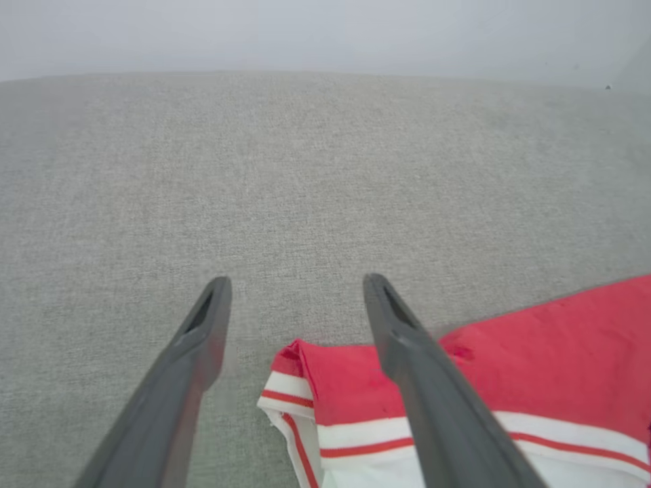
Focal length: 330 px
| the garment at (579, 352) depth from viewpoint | 19.6 cm |
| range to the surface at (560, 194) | 28.0 cm |
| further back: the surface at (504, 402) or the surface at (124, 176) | the surface at (124, 176) |
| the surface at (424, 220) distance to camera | 24.2 cm |
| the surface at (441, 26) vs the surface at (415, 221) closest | the surface at (415, 221) |
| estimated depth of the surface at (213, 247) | 20.6 cm |
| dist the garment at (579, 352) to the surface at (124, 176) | 31.4 cm |
